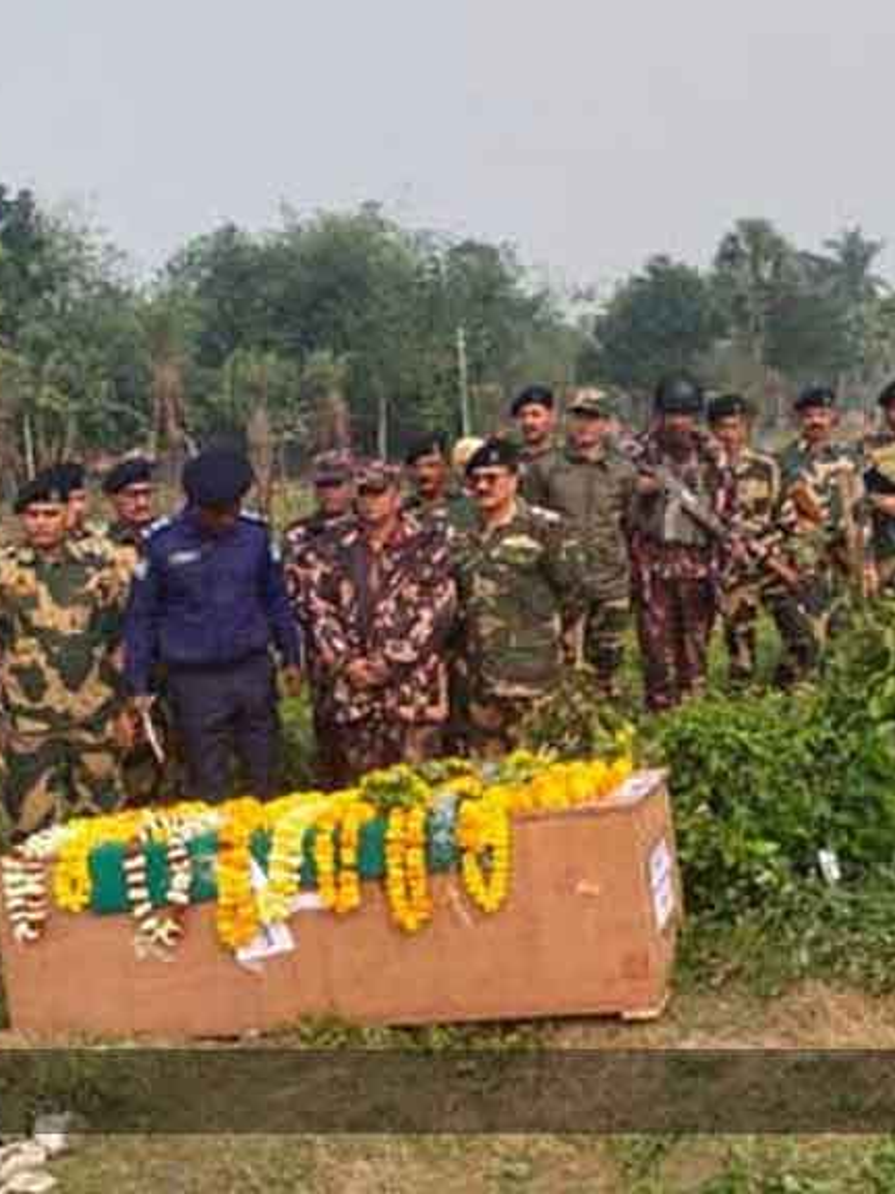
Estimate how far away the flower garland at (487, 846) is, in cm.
418.4
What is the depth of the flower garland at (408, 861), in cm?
423.4
